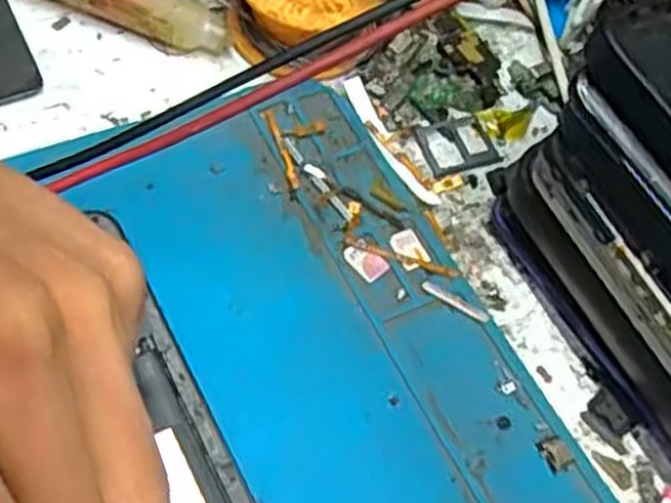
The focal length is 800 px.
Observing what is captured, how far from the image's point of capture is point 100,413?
143 millimetres

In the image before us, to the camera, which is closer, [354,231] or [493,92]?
[354,231]

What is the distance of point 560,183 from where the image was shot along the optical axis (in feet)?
0.724

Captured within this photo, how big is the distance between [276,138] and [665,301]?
122mm

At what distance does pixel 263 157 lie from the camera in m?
0.255

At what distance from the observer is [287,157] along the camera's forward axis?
255mm

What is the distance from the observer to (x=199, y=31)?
0.266m

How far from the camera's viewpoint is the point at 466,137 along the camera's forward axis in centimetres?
27.6

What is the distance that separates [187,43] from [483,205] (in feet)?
0.373

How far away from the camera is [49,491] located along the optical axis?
0.435 feet

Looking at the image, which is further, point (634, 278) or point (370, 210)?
point (370, 210)

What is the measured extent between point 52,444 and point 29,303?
0.024m

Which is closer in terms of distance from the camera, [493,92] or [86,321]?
[86,321]

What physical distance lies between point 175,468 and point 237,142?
4.17 inches

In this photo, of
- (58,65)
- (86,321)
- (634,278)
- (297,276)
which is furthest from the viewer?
(58,65)

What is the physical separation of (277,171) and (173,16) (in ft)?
0.214

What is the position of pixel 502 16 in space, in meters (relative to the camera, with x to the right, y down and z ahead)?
(0.062, -0.090, 0.308)

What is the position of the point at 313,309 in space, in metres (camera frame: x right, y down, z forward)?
(-0.007, 0.017, 0.233)

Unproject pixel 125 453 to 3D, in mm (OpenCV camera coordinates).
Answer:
(-39, 37, 148)

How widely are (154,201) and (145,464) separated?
108mm

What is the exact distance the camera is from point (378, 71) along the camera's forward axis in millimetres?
280

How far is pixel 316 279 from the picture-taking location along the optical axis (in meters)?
0.238

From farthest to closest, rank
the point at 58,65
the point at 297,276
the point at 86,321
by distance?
the point at 58,65, the point at 297,276, the point at 86,321
